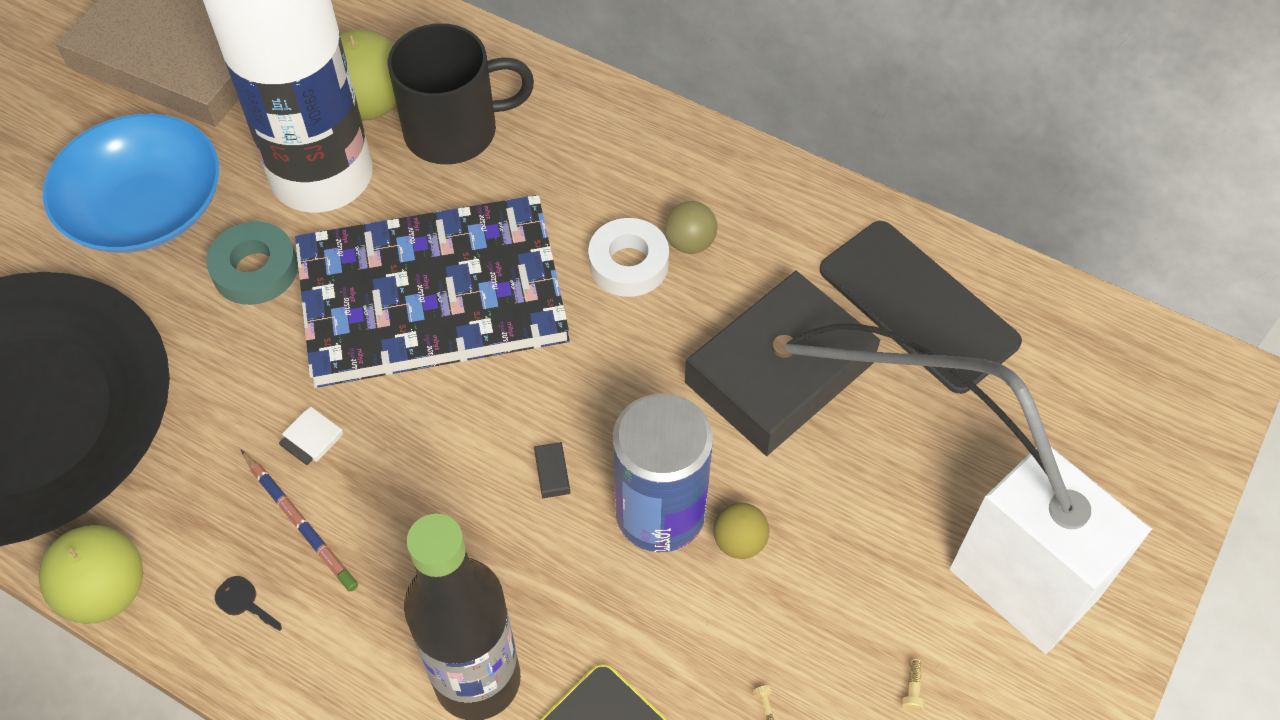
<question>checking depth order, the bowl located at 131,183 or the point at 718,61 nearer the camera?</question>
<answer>the bowl located at 131,183</answer>
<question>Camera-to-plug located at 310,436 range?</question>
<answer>1036 mm</answer>
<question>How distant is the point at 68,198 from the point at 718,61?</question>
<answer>698 mm</answer>
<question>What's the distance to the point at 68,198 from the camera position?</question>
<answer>1142 mm</answer>
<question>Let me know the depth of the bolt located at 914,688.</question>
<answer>932 mm</answer>
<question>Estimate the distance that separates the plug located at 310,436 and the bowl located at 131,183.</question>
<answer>305 mm</answer>
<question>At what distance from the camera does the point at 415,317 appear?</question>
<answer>1081 mm</answer>
